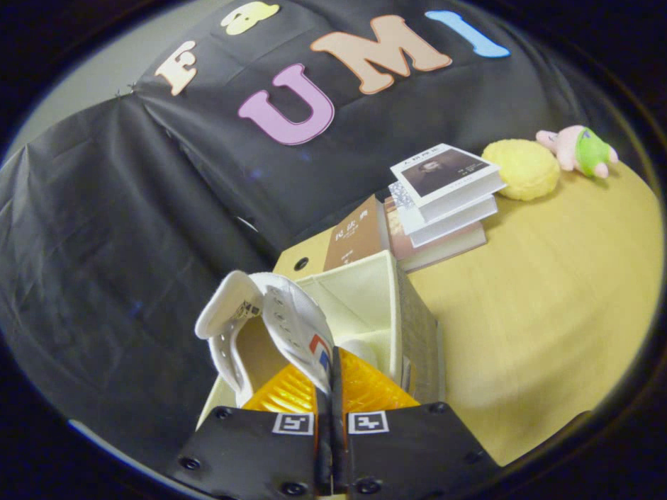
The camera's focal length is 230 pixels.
I'm wondering how far the spot at pixel (500,227) is from the spot at pixel (331,384). In millimeters, please. Just the number.
427
Distance from the spot at pixel (432,331) to the spot at pixel (245,115)? In millimeters, please. Just the number.
971
which is nearer, the spot at pixel (245,115) or the spot at pixel (500,227)
spot at pixel (500,227)
Pick the nearer of the spot at pixel (402,345) and the spot at pixel (505,353).
spot at pixel (402,345)
I'd like to know how much farther the spot at pixel (187,248) is than the spot at pixel (331,384) from where the camera is. In millimeters, please. Just the number.
671
How far is the spot at pixel (432,331) from me, looking through this camera? In millimeters, please. Just the number.
261
What's the spatial distance between the spot at pixel (505,353) and the spot at pixel (187,248)? In millimeters, please. Just the number.
976
